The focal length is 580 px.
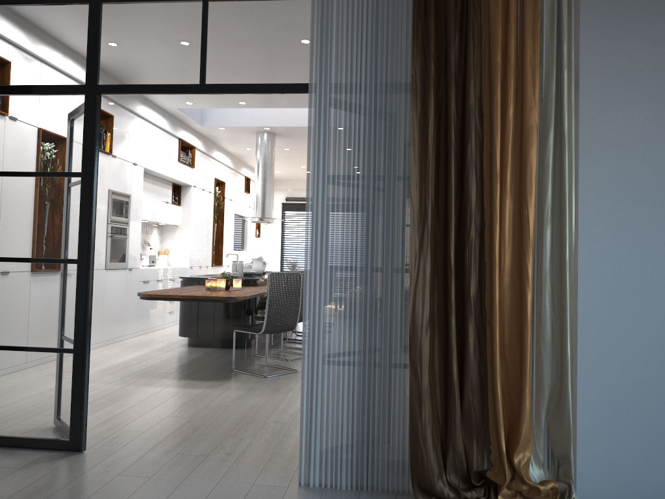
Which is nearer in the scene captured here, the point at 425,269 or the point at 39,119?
the point at 425,269

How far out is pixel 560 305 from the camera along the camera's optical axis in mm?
2783

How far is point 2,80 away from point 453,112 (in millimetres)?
2701

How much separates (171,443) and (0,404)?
1.02m

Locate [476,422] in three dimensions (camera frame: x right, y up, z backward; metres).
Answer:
(0.69, -0.90, -2.76)

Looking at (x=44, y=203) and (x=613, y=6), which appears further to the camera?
(x=44, y=203)

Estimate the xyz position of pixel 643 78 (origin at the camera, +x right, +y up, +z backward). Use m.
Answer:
(1.56, 0.78, -2.89)

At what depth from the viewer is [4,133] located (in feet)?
11.4

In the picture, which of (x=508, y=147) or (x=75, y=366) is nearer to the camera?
(x=508, y=147)

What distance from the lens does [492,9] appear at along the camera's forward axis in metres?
2.88

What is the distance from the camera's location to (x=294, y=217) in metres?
16.4

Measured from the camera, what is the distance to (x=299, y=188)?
1597 cm

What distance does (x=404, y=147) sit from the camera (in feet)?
9.66

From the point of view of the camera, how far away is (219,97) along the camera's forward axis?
798 centimetres

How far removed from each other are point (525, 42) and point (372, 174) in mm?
996

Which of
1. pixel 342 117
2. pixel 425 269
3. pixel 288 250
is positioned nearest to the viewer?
pixel 425 269

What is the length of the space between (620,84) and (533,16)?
557 millimetres

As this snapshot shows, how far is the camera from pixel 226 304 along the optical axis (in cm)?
712

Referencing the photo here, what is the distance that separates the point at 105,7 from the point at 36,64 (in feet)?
1.79

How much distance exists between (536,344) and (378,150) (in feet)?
4.08

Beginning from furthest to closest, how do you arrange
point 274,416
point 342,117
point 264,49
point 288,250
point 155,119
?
point 288,250, point 155,119, point 274,416, point 264,49, point 342,117

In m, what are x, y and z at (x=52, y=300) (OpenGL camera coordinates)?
(-1.65, -0.39, -3.40)

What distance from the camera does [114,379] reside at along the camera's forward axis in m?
5.27
